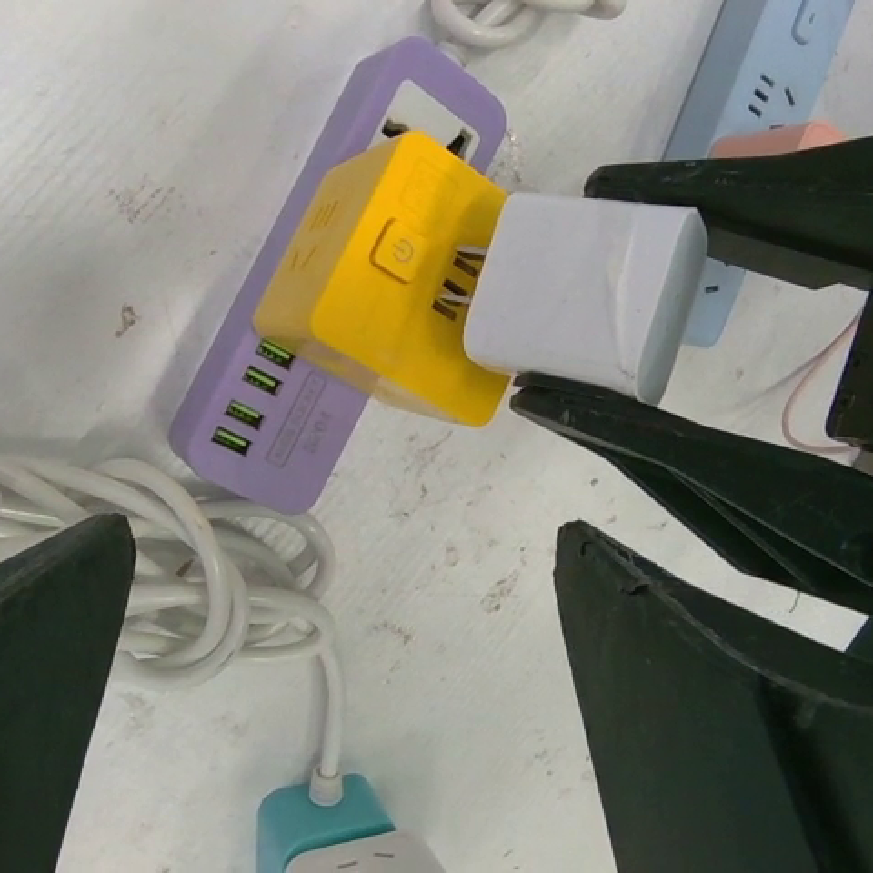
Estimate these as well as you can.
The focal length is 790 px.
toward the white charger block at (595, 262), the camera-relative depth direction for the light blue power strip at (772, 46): closer
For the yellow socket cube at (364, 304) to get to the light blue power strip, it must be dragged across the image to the right.
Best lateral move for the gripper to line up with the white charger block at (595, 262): right.
